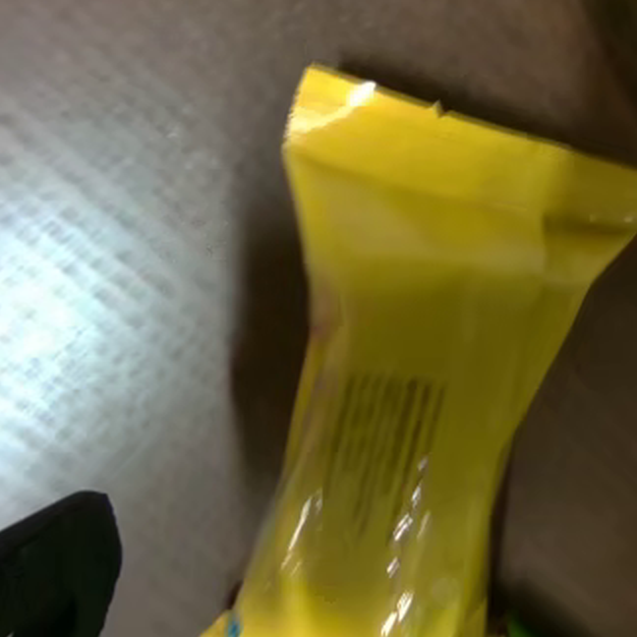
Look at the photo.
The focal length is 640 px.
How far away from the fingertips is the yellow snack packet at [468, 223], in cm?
about 5.0cm
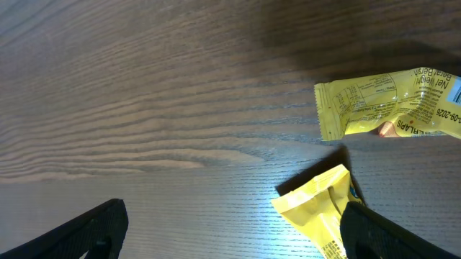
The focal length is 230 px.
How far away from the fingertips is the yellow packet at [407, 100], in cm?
about 12.7cm
